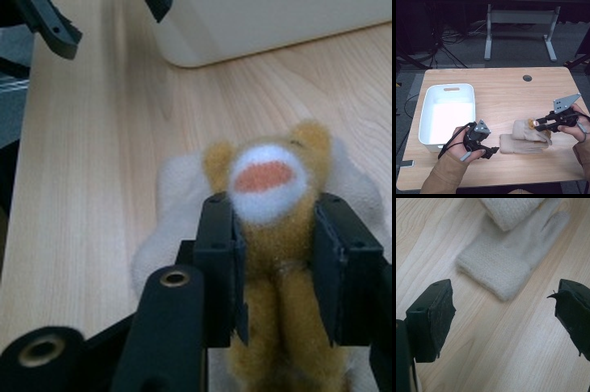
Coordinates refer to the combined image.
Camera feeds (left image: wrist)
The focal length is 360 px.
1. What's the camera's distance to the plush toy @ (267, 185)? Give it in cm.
8.1 cm
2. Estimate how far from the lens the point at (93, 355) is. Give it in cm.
6.3 cm
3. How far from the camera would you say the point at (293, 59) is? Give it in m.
0.314 m
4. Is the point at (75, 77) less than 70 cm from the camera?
yes
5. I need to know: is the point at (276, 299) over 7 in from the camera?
no
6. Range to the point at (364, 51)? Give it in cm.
30.5 cm
